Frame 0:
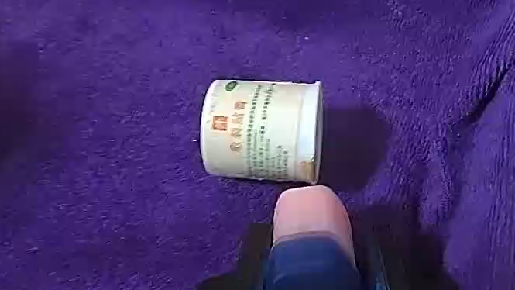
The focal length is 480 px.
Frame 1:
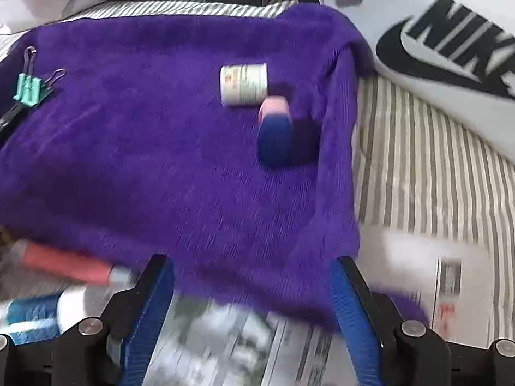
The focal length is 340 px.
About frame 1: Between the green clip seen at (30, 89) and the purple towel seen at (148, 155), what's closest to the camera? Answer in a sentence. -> In the depth comparison of the green clip seen at (30, 89) and the purple towel seen at (148, 155), the closer one is the purple towel.
